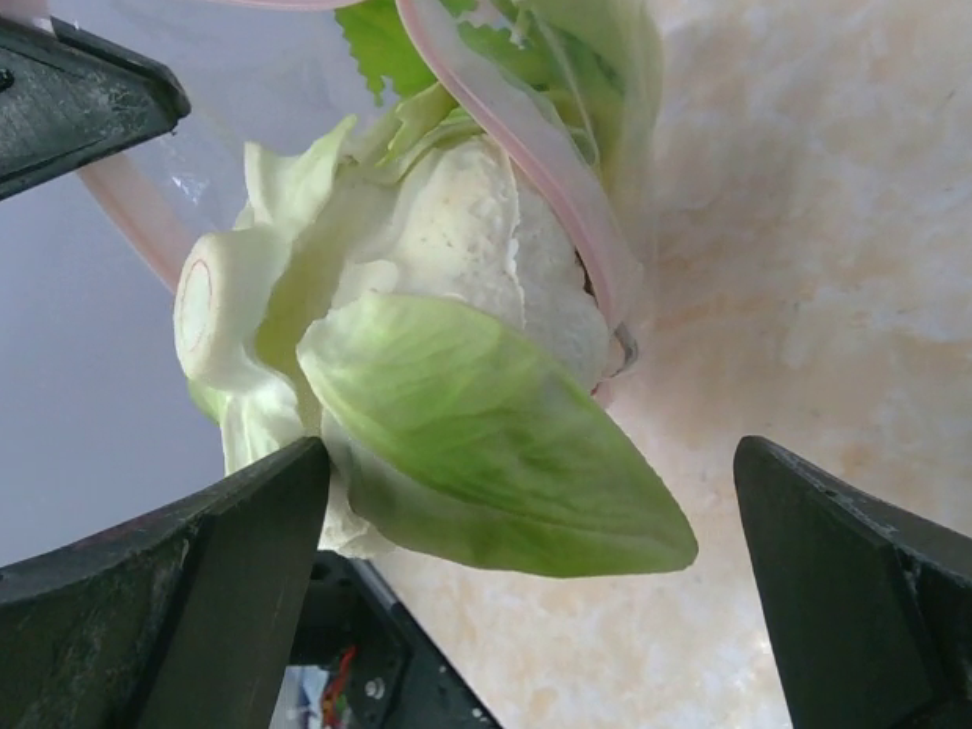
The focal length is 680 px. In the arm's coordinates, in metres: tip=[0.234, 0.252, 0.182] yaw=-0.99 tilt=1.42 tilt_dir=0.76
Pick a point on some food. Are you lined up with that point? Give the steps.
Food: at (390, 321)
Going straight down, the gripper lands at: (532, 450)
Offset right in the image ≈ 0.008 m (measured parallel to the ground, though from here the point appears left of the landing spot)
Offset up in the image ≈ 0.014 m
Image right, in the arm's axes = (cos(yaw), sin(yaw)) = (cos(-0.99), sin(-0.99)) = (0.549, -0.836)
Image up, in the arm's axes = (-sin(yaw), cos(yaw)) = (0.836, 0.549)
Move = offset right · image right + offset up · image up = 0.008 · (0.549, -0.836) + 0.014 · (0.836, 0.549) = (0.016, 0.001) m
Target = tip + move = (0.234, 0.252) + (0.016, 0.001) = (0.250, 0.253) m
Distance to move = √(0.016² + 0.001²) = 0.016 m
Lined up (within 0.02 m)? 0.016 < 0.02, so yes
